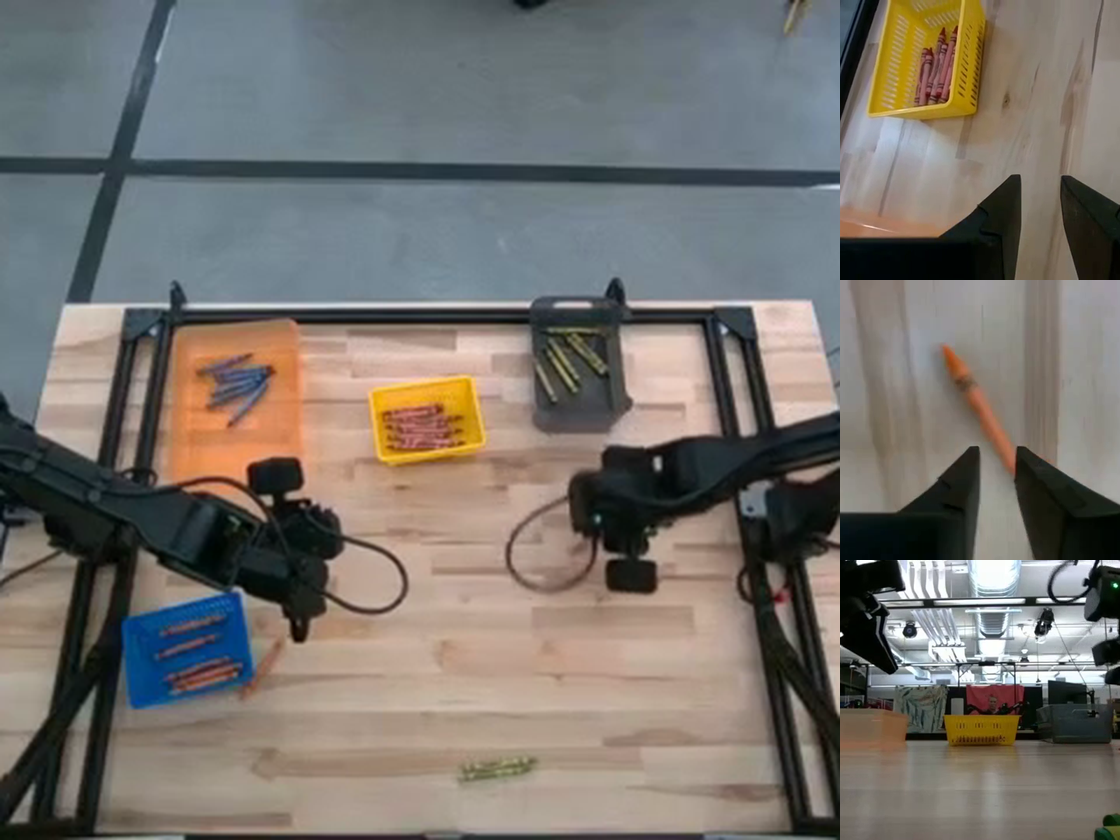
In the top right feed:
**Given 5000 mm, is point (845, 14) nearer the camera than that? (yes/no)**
yes

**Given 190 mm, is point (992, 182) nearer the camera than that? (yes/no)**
no

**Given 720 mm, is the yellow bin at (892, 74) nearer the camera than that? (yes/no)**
yes

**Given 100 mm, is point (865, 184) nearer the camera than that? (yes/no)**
no

